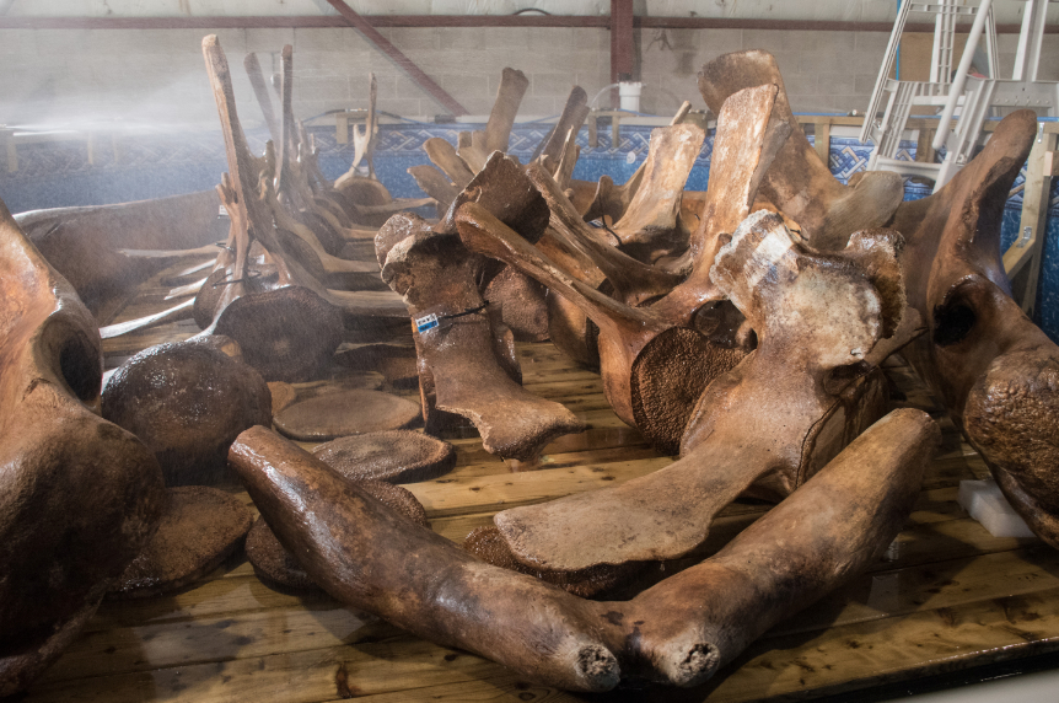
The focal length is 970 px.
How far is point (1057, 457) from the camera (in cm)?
151.2
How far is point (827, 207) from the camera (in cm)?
247.0
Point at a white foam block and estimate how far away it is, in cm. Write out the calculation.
Location: (992, 509)
Edges: (960, 482), (1032, 536)
Apparent size = √((1032 - 960)² + (536 - 482)²) = 90 px
Real size ≈ 17.0 cm
Depth = focal length × real size / apparent size = 970 × 17.0 / 90 = 183.2 cm
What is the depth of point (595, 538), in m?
1.47
